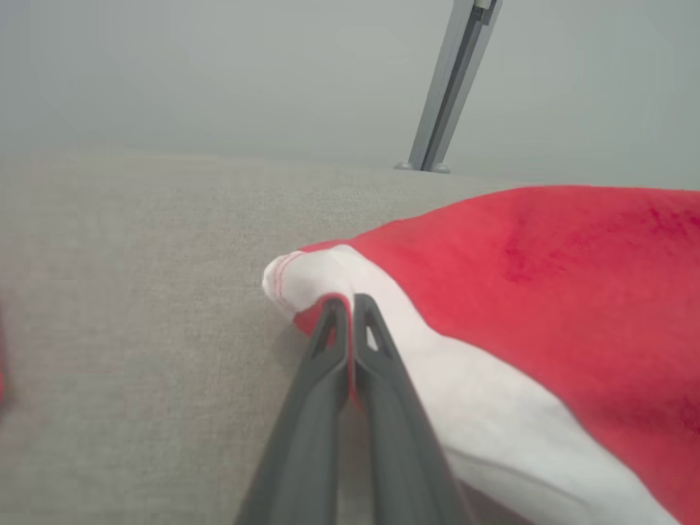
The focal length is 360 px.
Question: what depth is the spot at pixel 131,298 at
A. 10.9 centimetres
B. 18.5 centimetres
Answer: B

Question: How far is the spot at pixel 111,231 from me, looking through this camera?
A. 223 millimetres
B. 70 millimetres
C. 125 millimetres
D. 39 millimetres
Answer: A

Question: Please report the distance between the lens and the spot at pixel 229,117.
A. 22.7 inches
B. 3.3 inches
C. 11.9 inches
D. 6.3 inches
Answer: A

